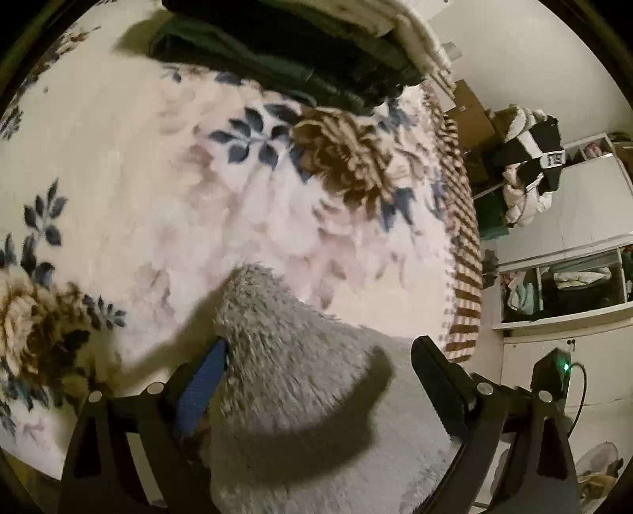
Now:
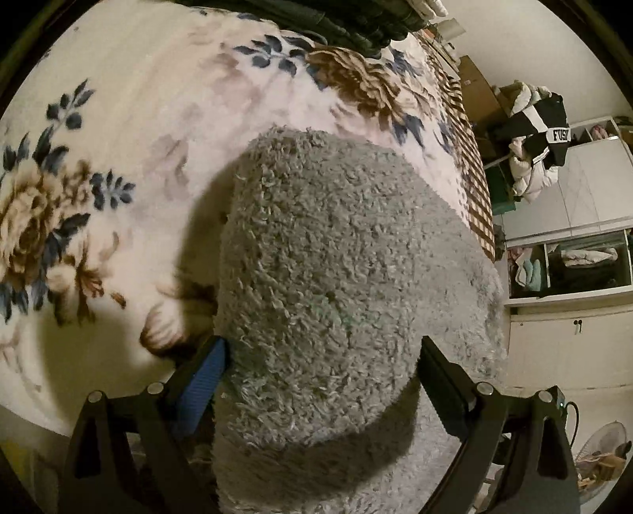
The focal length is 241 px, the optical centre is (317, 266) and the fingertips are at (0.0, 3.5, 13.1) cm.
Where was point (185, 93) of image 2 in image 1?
[159, 209]
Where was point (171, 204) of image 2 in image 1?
[162, 332]
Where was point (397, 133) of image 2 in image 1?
[384, 217]
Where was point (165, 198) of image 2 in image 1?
[155, 326]
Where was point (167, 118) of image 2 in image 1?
[145, 243]
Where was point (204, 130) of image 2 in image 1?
[183, 256]
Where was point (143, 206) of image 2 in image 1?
[137, 331]
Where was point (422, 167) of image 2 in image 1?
[408, 250]
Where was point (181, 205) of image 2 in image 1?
[171, 333]
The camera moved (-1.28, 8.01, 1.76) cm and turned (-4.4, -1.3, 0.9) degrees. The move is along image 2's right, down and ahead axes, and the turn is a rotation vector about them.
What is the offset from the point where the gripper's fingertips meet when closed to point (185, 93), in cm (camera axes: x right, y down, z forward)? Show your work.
In image 1: (159, 209)
Lens distortion: too large to triangulate
Depth ≈ 12.9 cm
Right of the camera ≈ -10.1 cm
Down from the camera ≈ -13.3 cm
From the fingertips = (right, down, depth) - fingertips = (-10.1, -13.3, 12.9) - (0.0, 3.5, 13.1) = (-10.1, -16.8, -0.2) cm
Between the fingers? no
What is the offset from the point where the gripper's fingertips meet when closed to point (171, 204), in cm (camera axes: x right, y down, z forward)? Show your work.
In image 1: (162, 332)
Lens distortion: too large to triangulate
Depth ≈ 13.3 cm
Right of the camera ≈ -9.5 cm
Down from the camera ≈ -4.0 cm
From the fingertips = (right, down, depth) - fingertips = (-9.5, -4.0, 13.3) - (0.0, 3.5, 13.1) = (-9.5, -7.5, 0.2) cm
Between the fingers? no
